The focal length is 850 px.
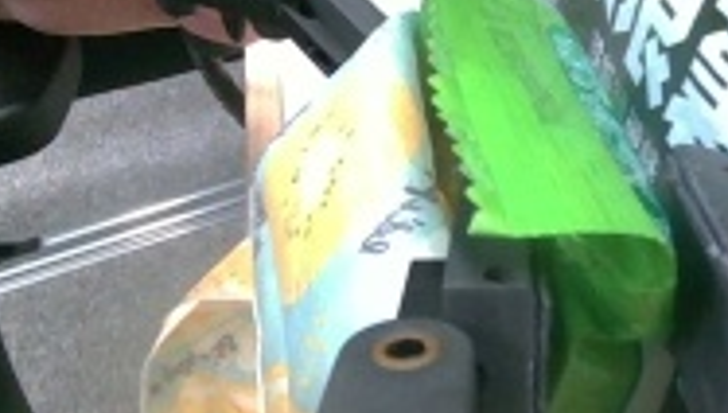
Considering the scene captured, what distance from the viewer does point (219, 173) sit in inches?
58.86

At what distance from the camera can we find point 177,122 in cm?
163.3

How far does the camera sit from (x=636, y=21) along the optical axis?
117 mm

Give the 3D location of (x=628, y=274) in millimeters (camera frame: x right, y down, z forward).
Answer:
(26, 7, 79)

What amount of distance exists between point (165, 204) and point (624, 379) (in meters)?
1.425

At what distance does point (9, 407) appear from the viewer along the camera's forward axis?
1.417 ft

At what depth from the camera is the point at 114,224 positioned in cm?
146.4

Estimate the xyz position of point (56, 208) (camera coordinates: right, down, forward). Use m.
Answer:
(-0.501, 0.000, 1.541)

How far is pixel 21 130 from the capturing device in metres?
0.300

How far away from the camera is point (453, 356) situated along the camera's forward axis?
0.066 m

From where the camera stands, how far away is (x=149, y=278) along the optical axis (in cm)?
135.4
